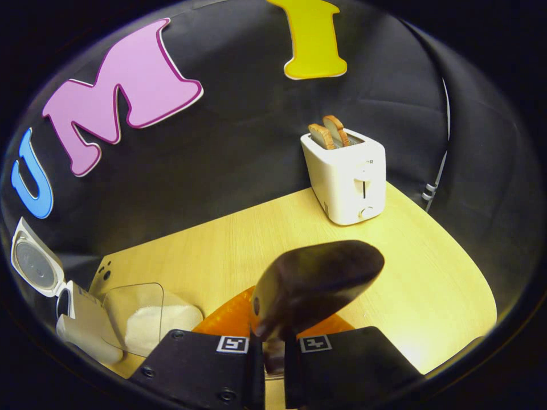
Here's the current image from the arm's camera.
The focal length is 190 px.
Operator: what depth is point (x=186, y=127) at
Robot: 11 inches.
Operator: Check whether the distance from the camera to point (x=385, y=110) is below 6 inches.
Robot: No.
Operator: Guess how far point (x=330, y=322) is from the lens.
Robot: 3 inches.
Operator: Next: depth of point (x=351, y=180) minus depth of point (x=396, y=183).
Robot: -8 inches.
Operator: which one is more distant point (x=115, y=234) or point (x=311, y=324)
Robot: Point (x=115, y=234).
